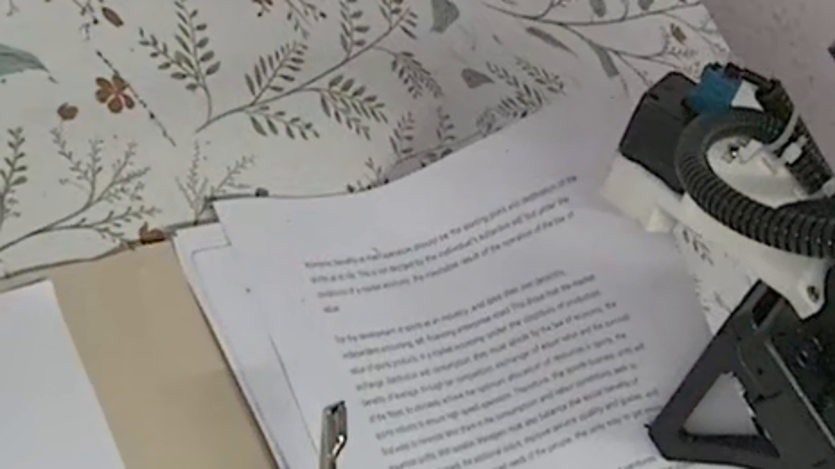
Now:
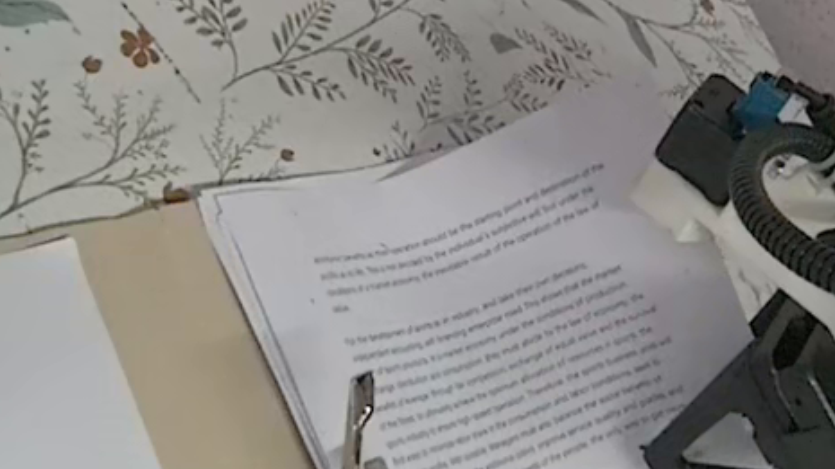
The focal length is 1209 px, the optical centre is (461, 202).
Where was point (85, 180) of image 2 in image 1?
[62, 224]
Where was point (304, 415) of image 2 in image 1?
[279, 446]
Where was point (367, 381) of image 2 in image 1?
[341, 407]
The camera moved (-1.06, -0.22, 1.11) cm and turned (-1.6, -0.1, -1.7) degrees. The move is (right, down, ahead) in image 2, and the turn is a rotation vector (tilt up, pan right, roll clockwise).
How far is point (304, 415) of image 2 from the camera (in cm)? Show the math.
Same point in image 1: (279, 446)
Lens distortion: small, but non-square pixels can throw off triangulation
Estimated depth ≈ 42.3 cm
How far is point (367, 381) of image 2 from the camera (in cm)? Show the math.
Same point in image 1: (341, 407)
Lens distortion: small, but non-square pixels can throw off triangulation
Estimated depth ≈ 43.2 cm
